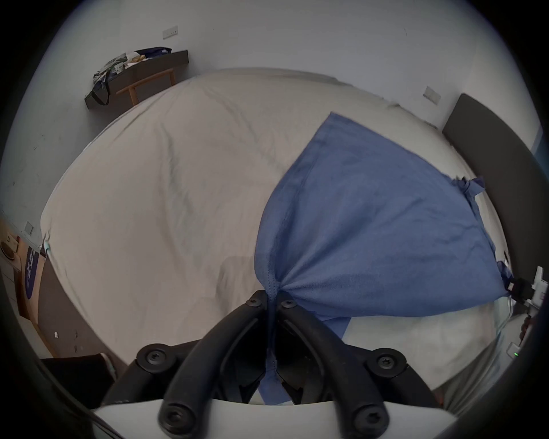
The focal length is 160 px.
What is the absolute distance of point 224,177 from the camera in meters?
0.205

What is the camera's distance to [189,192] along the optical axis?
0.618ft

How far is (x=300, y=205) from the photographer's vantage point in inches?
7.45

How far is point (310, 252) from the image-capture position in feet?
0.496

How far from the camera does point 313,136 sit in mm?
281

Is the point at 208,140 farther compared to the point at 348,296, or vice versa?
the point at 208,140

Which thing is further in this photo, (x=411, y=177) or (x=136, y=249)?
(x=411, y=177)

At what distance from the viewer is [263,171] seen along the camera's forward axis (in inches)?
8.48

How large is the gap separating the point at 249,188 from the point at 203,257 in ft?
0.321

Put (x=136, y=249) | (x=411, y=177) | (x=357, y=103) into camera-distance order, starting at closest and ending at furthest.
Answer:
(x=136, y=249), (x=411, y=177), (x=357, y=103)

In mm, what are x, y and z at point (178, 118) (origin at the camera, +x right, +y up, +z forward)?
(-240, 255, 308)

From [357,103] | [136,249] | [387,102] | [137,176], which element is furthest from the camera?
[387,102]

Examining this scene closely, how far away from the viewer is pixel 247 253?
6.13 inches

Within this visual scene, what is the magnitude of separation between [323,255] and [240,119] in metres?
0.315

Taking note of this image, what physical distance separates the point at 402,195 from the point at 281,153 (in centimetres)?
21.5

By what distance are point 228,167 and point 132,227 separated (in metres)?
0.156

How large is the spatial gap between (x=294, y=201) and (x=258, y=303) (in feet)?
0.432

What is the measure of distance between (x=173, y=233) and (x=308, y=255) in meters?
0.146

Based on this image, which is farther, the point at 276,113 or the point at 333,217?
the point at 276,113

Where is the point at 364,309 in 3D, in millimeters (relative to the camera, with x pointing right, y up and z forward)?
(87, -87, 127)

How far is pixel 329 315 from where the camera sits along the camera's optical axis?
0.132 metres

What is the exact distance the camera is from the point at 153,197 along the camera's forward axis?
0.593ft

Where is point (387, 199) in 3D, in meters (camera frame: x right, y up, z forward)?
(0.172, 0.033, 0.210)
